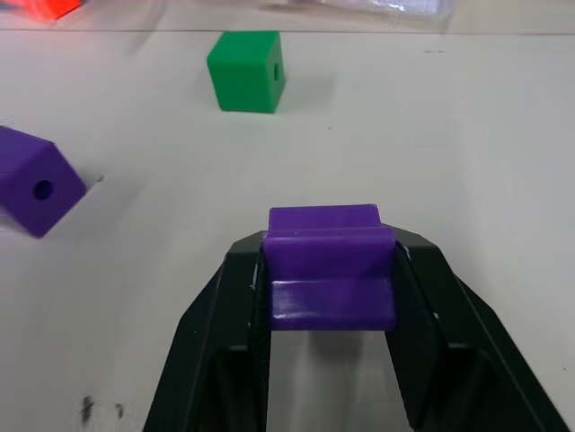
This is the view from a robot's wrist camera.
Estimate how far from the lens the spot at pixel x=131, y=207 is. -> 14.3 centimeters
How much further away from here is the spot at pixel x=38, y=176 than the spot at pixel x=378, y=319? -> 5.0 centimeters
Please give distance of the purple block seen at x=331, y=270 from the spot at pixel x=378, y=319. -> 1.5 centimeters
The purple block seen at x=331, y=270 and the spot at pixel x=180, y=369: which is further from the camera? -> The purple block seen at x=331, y=270
